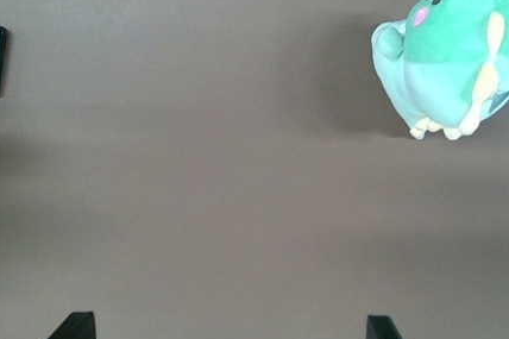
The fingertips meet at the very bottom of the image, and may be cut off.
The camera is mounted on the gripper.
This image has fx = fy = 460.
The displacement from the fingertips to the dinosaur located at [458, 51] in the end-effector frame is 159 mm right, 119 mm up and 198 mm forward.
